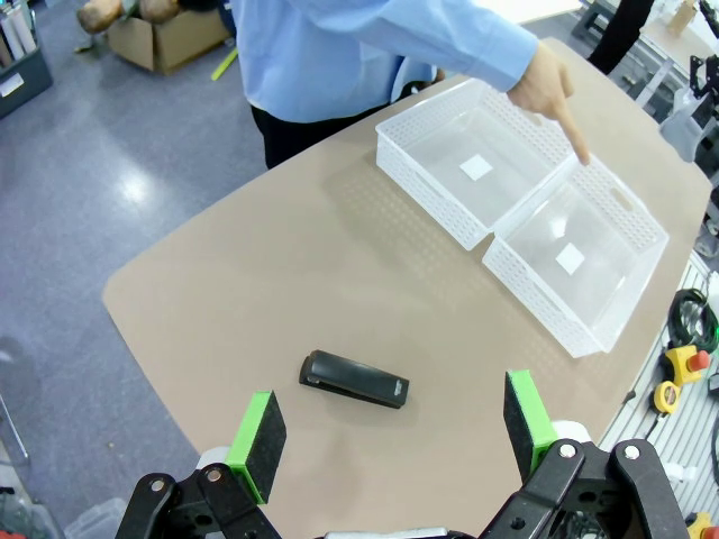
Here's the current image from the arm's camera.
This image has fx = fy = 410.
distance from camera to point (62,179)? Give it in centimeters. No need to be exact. The camera is 154 centimeters from point (62,179).
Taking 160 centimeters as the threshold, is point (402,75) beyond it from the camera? No
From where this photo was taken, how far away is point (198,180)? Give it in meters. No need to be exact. 1.62 meters, roughly.
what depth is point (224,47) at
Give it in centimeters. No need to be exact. Somewhere near 202 centimeters.
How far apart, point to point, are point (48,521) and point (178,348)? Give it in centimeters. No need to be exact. roughly 118 centimeters
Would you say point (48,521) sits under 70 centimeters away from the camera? No
